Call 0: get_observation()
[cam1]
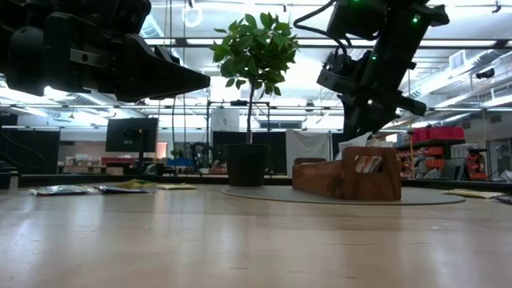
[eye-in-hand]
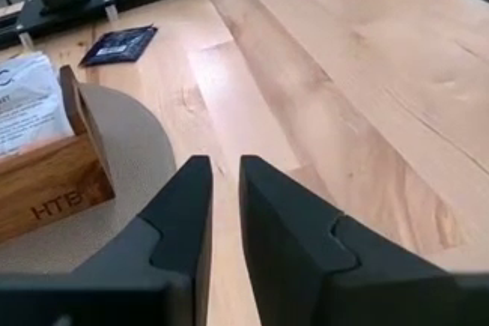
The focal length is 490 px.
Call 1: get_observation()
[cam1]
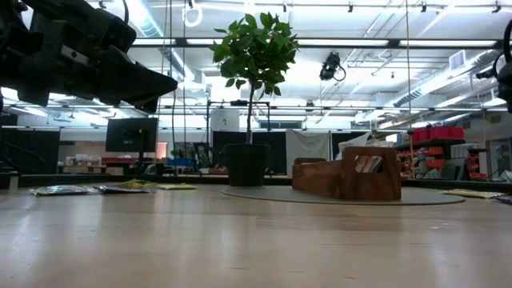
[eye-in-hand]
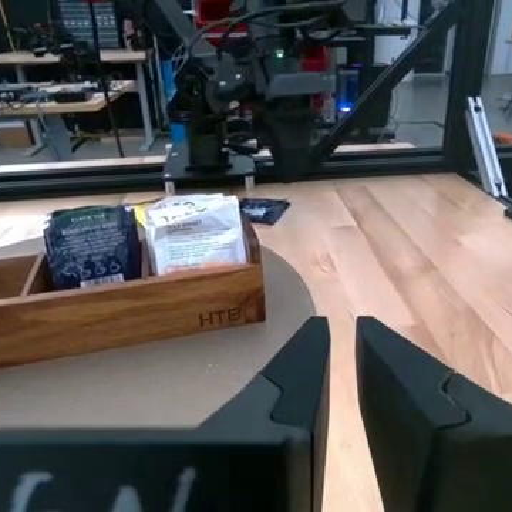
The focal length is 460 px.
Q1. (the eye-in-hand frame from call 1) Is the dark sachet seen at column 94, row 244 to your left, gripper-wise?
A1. Yes.

